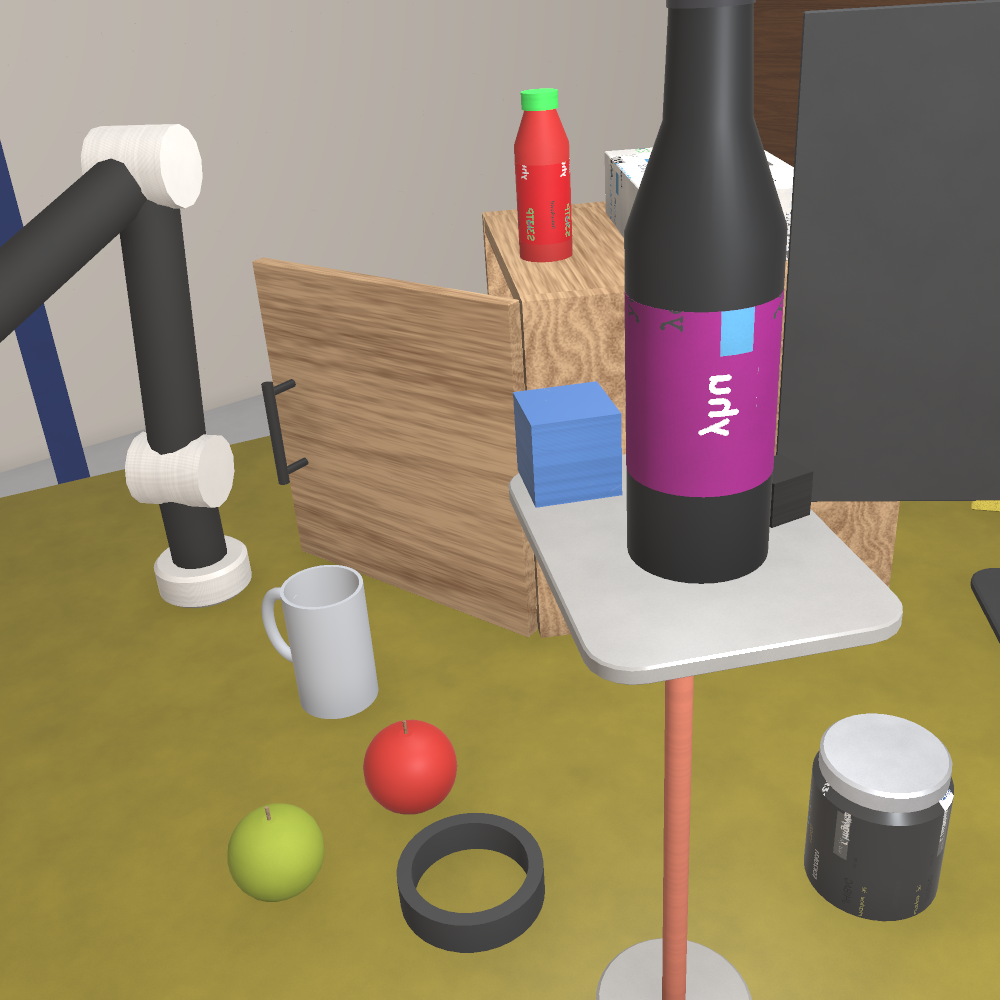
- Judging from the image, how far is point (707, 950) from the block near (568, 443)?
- 34.6 cm
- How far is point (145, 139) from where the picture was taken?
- 89.1 cm
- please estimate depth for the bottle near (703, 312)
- 38.7 cm
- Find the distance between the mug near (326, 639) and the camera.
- 84.0 cm
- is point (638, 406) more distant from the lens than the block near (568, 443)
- no
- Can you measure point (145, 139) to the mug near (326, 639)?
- 43.9 cm
